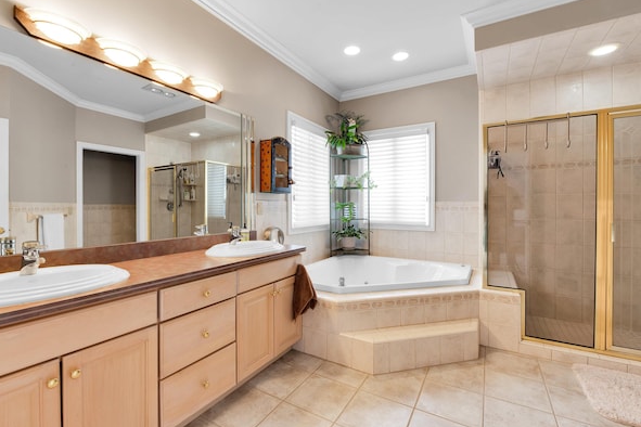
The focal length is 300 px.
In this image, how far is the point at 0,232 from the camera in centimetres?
124

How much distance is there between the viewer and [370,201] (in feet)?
12.7

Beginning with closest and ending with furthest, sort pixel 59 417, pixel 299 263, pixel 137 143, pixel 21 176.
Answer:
pixel 59 417 → pixel 21 176 → pixel 137 143 → pixel 299 263

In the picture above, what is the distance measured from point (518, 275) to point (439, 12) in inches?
88.8

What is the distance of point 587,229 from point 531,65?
135 cm

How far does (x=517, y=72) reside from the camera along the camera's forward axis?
2.42 meters

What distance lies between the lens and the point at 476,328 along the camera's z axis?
235 centimetres

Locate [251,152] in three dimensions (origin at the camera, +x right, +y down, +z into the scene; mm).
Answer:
(-604, -531, 2594)

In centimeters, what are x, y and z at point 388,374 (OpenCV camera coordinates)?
(47, 112, 214)

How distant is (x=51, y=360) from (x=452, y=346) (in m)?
2.33

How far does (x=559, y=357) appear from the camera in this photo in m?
2.35

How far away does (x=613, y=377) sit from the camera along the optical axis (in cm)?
210

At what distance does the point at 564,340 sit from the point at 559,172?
1339 millimetres

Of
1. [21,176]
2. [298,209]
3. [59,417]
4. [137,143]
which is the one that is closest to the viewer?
[59,417]

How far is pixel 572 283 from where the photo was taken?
2.53 meters

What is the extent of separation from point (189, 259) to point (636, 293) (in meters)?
3.21

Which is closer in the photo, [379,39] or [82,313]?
[82,313]

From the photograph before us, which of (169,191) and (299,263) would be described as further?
(299,263)

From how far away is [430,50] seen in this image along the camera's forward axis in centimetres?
290

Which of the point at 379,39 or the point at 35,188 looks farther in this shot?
the point at 379,39

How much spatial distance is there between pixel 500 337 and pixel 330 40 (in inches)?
115

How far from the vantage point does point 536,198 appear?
2641 millimetres

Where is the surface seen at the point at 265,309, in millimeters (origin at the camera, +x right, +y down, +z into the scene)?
(-360, 616, 1947)
